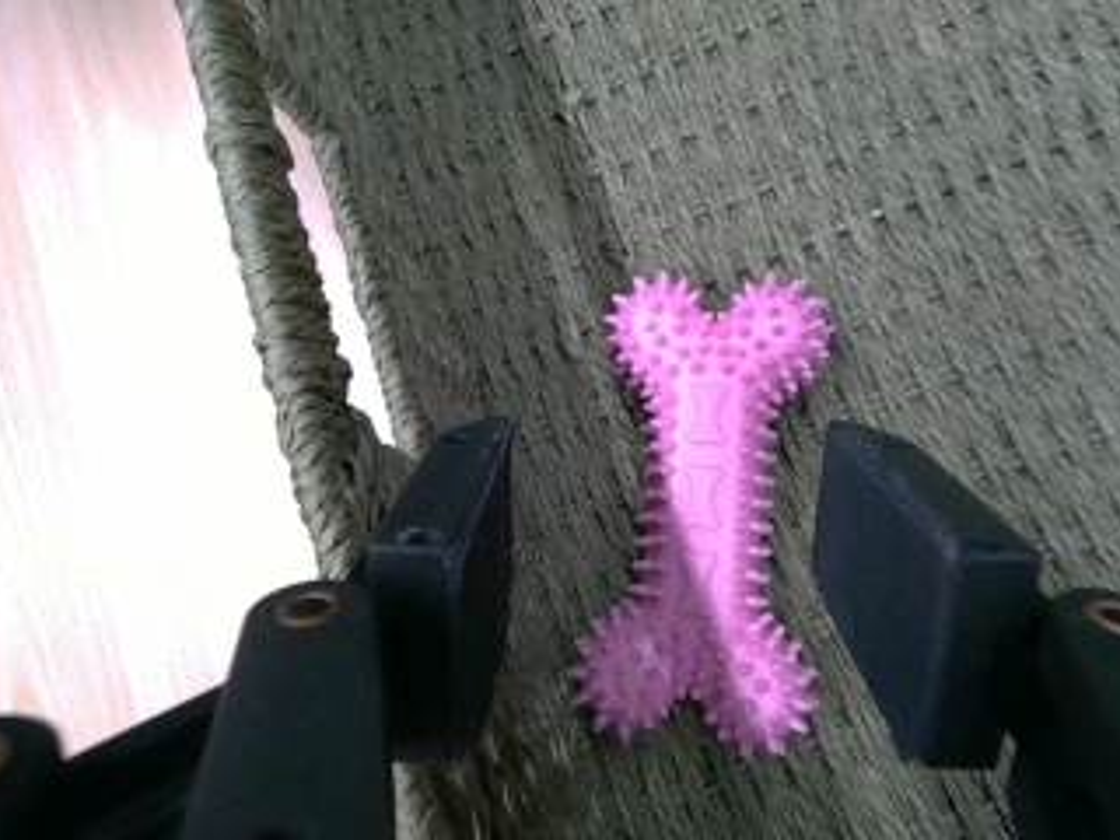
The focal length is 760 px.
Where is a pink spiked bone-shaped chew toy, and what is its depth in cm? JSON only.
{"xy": [691, 638], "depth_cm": 17.8}
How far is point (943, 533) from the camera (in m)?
0.073
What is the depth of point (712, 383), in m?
0.188
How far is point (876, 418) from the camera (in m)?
0.208
